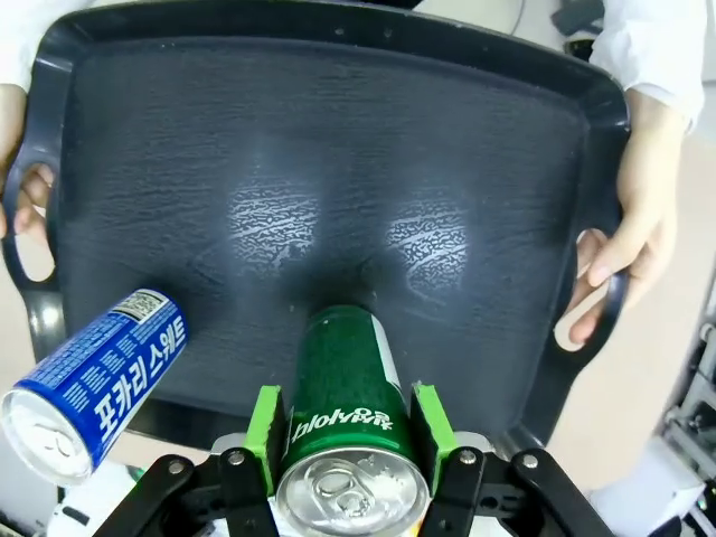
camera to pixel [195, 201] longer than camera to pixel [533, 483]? yes
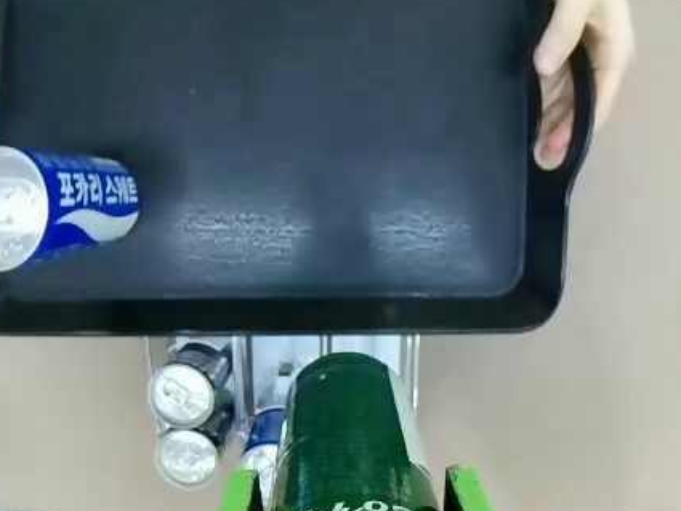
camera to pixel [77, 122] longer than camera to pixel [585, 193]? no
